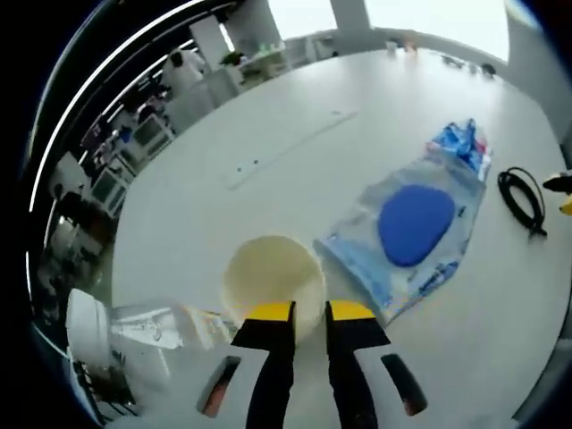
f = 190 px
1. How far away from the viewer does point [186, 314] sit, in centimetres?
approximately 8.2 cm
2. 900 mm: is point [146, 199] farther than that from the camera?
no
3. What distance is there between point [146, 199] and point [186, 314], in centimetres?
approximately 53.7 cm
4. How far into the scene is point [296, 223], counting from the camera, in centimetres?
approximately 23.4 cm
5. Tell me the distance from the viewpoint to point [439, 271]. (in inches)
approximately 5.9 in
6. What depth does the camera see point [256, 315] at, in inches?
approximately 3.7 in
